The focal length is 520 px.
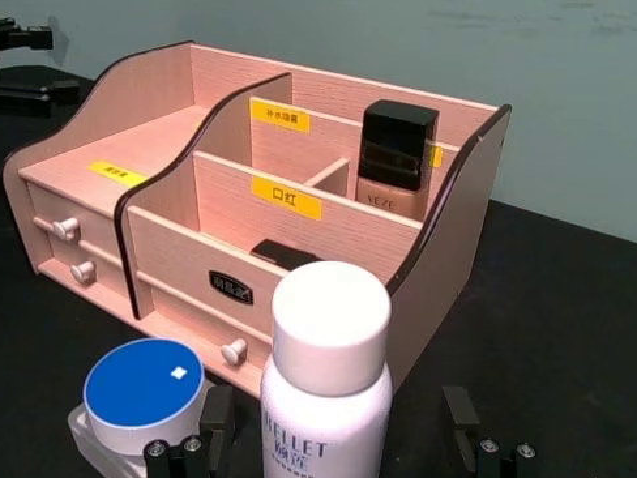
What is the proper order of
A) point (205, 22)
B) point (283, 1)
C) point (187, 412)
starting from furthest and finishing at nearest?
1. point (205, 22)
2. point (283, 1)
3. point (187, 412)

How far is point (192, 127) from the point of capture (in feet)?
1.375

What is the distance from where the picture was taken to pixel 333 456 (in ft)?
0.500

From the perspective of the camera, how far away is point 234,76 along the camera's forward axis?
0.425 metres

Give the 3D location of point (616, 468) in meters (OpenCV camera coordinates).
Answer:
(0.154, 0.118, 0.264)

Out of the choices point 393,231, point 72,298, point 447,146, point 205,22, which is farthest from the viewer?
point 205,22

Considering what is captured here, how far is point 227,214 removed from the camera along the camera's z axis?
1.092 feet

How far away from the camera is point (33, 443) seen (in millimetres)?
262

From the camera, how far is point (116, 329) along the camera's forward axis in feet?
1.096

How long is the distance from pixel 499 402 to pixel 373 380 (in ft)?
0.557

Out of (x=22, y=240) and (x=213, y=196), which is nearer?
(x=213, y=196)

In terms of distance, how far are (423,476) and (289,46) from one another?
471 mm

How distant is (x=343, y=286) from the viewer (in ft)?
0.520

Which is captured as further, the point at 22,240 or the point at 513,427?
the point at 22,240

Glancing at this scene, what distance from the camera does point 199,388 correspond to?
0.230 metres

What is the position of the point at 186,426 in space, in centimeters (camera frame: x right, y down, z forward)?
(-5.8, 8.3, 22.5)

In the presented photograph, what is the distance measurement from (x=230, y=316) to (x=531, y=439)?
17.7 cm

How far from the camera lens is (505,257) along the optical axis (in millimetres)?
419

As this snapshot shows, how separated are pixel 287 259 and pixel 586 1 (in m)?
0.321

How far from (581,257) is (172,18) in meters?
0.551

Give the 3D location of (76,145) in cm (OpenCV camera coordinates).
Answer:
(-17.9, -6.9, 37.6)

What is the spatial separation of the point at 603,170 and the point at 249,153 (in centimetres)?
31.2
